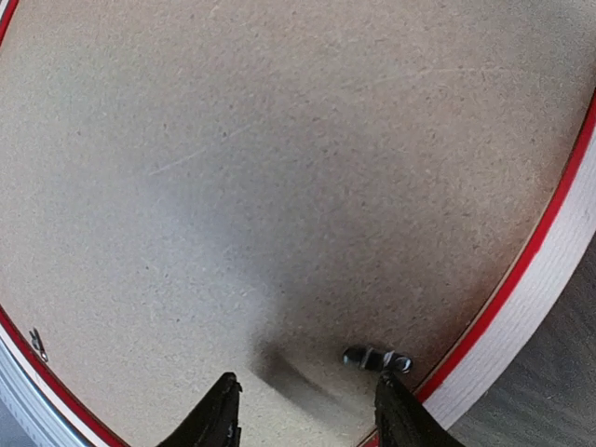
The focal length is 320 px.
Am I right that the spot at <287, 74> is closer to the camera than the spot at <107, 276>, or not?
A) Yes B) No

A)

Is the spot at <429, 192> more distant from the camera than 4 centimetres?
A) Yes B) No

A)

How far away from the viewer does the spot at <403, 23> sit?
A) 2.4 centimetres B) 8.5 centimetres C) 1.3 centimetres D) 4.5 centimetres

B)

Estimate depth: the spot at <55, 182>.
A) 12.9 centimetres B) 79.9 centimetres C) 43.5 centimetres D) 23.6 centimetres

A)

